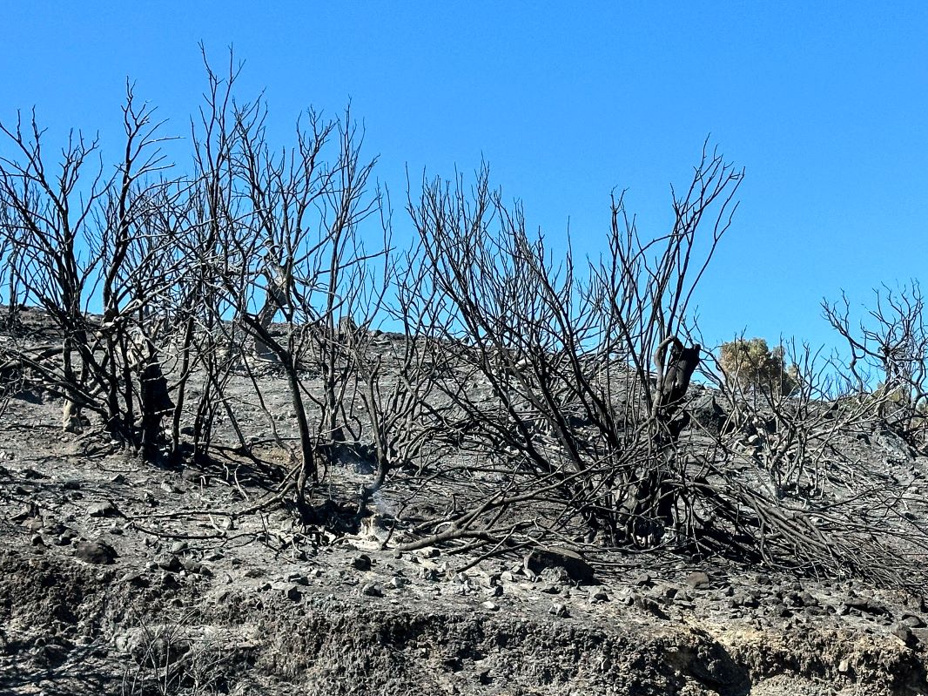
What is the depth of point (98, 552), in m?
6.20
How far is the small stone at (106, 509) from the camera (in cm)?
691.8
